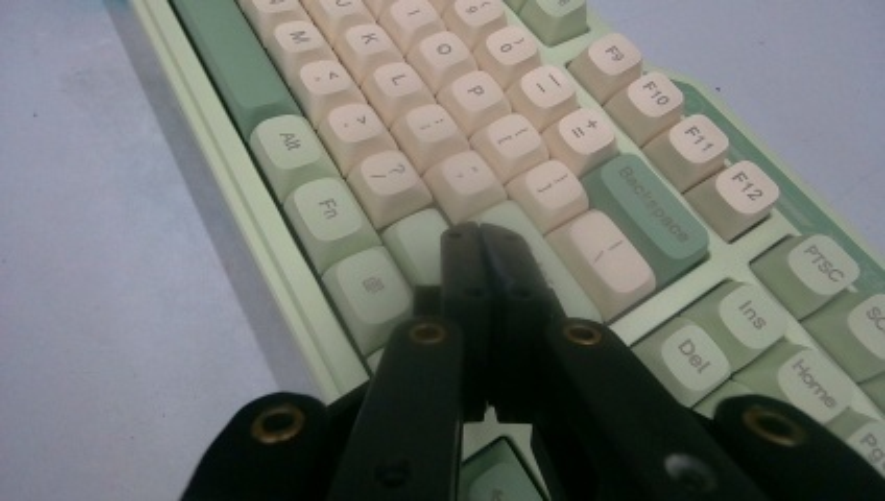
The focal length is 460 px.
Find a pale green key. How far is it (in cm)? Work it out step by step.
Position in the image: (324, 211)
Endpoints: (299, 235), (357, 206)
Apparent size = √((357 - 299)² + (235 - 206)²) = 65 px
Real size ≈ 1.6 cm
Depth = focal length · real size / apparent size = 460 · 1.6 / 65 = 11.3 cm
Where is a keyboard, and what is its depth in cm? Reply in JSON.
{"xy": [397, 120], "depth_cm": 13.1}
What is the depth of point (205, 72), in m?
0.136
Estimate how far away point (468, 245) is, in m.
0.091
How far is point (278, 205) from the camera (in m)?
0.121
